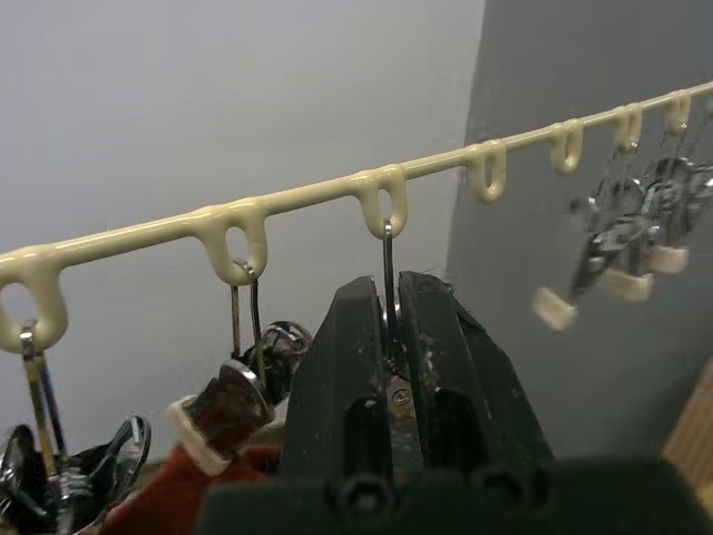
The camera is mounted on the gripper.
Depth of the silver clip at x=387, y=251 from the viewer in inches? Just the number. 4.8
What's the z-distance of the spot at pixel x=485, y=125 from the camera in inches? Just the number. 34.2
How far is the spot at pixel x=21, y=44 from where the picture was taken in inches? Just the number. 23.1
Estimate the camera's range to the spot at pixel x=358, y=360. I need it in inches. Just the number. 2.8
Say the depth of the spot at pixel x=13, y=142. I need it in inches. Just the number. 24.6
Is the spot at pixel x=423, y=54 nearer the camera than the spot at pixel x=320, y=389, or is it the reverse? spot at pixel x=320, y=389
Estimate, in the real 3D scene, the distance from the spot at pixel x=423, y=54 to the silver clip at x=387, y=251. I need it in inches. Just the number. 32.2
